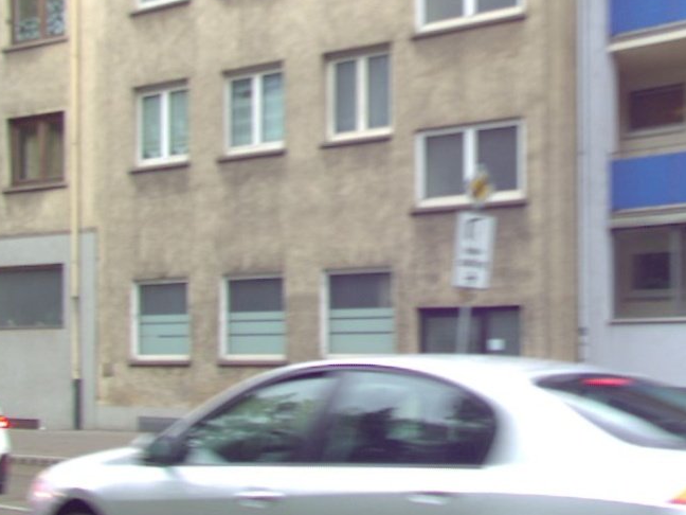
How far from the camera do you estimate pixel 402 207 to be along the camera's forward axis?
16.5 m

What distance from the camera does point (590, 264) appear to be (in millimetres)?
15811

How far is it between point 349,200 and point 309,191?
87 cm

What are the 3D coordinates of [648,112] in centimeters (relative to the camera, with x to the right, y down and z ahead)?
(507, -233, 1720)

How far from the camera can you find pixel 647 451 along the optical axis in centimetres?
362

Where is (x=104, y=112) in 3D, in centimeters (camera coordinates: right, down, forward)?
(-441, -261, 2083)

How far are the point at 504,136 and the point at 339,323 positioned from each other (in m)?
4.07

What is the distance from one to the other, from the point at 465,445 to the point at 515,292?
1021 cm

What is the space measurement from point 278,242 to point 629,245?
5.82 metres

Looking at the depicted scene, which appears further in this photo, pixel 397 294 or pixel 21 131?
pixel 21 131

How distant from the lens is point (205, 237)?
1899cm

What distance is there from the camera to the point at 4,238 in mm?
22205

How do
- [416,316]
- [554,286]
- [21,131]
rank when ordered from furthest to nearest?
[21,131] → [416,316] → [554,286]

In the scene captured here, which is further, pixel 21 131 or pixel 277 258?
pixel 21 131

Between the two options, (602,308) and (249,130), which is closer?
(602,308)

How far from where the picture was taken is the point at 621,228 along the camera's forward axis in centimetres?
1579

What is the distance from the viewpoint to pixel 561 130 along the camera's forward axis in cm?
1563

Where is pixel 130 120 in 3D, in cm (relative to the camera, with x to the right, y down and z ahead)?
(-384, -242, 2038)

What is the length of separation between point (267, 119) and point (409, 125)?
3148 mm

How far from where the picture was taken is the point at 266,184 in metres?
18.2

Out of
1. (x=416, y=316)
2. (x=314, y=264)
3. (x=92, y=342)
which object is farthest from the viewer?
(x=92, y=342)

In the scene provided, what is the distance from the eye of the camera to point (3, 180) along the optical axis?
22.3m

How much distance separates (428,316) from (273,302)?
3.14 meters
